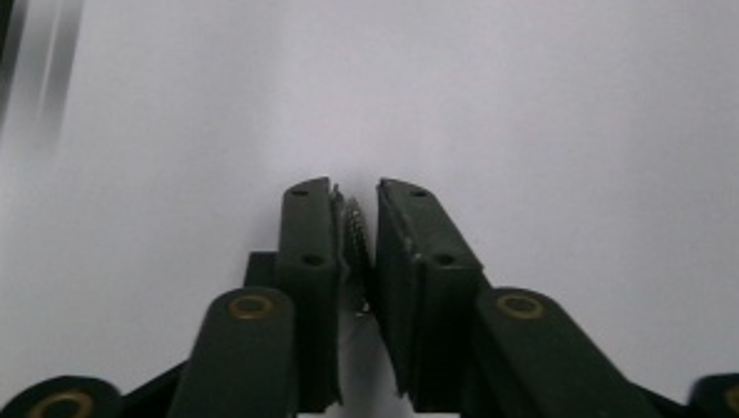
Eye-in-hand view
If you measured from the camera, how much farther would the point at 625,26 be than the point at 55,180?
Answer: 2.3 centimetres.
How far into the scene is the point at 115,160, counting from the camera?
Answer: 10.8 centimetres.
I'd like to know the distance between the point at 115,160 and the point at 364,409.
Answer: 7.2 centimetres.
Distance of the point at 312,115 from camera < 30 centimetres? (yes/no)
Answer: Yes.
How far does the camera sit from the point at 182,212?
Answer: 10.8 centimetres.
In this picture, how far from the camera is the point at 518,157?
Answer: 12.0 centimetres.
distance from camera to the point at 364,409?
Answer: 10.6 centimetres.
